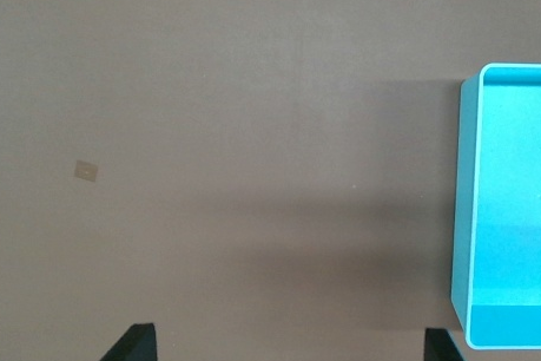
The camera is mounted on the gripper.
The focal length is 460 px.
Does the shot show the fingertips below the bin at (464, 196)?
Yes.
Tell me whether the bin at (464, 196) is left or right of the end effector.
Looks like right.
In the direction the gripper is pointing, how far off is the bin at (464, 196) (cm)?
About 38.2 cm.
